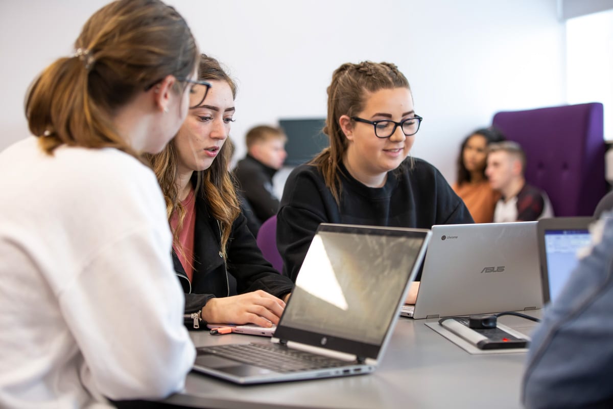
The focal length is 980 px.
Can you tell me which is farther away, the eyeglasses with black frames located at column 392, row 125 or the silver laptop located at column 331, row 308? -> The eyeglasses with black frames
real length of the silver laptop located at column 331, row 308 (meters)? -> Around 0.374 m
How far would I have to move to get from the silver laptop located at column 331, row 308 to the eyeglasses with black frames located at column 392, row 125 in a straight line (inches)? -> Around 25.1 in
